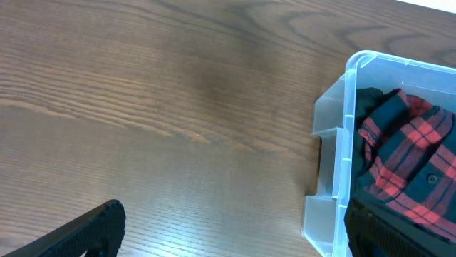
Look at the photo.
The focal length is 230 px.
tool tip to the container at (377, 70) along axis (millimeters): 236
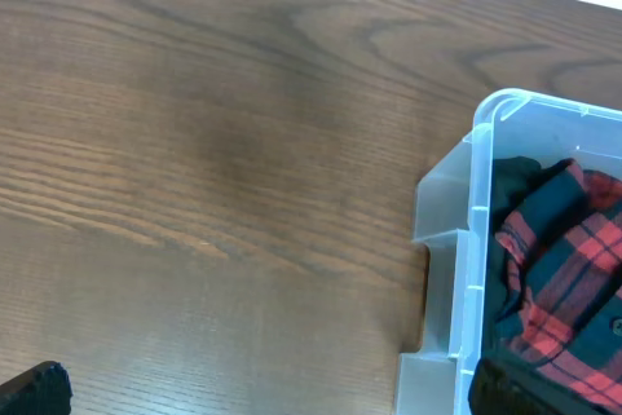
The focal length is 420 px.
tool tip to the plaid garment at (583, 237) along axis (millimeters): 195
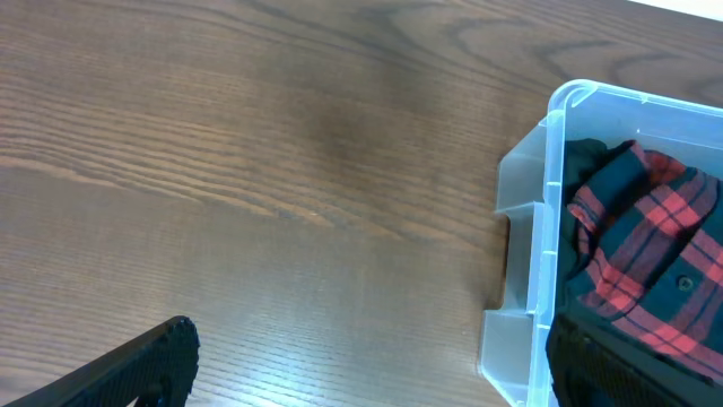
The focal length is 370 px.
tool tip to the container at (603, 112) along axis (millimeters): 237
